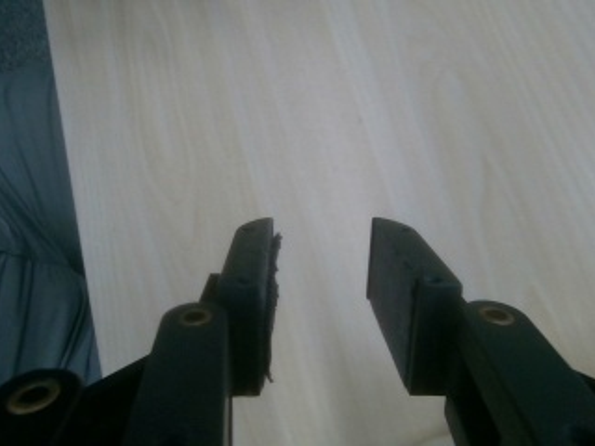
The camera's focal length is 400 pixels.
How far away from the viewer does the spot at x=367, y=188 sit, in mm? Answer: 256
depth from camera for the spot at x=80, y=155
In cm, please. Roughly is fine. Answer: 25
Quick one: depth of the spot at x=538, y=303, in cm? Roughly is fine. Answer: 24
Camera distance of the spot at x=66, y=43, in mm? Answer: 270
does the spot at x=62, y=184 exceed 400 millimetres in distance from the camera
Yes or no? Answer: no
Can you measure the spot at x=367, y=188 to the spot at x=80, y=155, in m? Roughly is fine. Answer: 0.18
